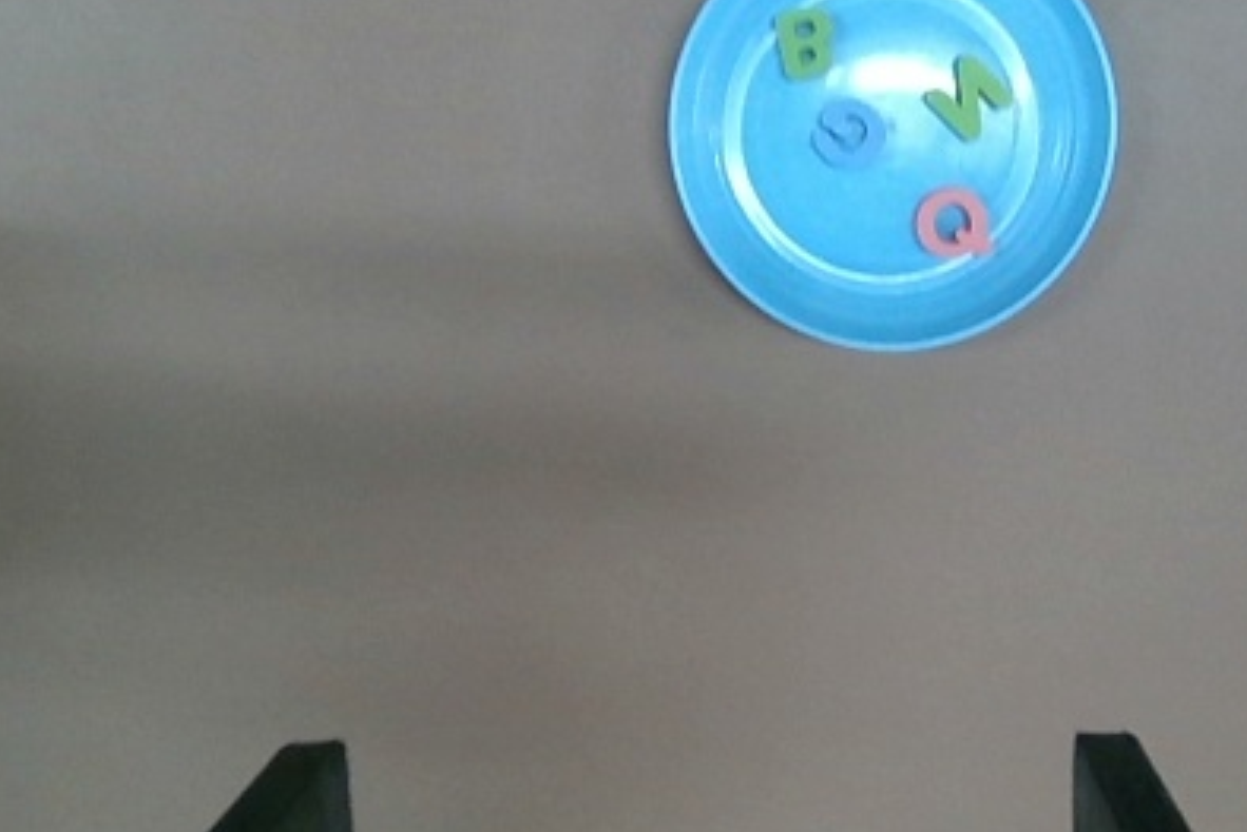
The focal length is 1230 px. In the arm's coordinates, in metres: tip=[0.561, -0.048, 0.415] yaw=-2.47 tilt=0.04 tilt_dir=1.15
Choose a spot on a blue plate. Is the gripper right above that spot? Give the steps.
Blue plate: pixel (894, 131)
Going straight down, the gripper lands at: (791, 326)
Error right in the picture ~ 0.047 m
Error up in the picture ~ 0.088 m
Picture right, in the arm's axes = (cos(yaw), sin(yaw)) = (cos(-2.47), sin(-2.47)) = (-0.783, -0.622)
Picture up, in the arm's axes = (-sin(yaw), cos(yaw)) = (0.622, -0.783)
Move = error right * picture right + error up * picture up = 0.047 * (-0.783, -0.622) + 0.088 * (0.622, -0.783) = (0.018, -0.098) m
Goal = tip + move = (0.561, -0.048) + (0.018, -0.098) = (0.579, -0.146) m
Distance to move = sqrt(0.018**2 + (-0.098)**2) = 0.100 m
Lined up (within 0.02 m)? 0.100 >= 0.02, so no
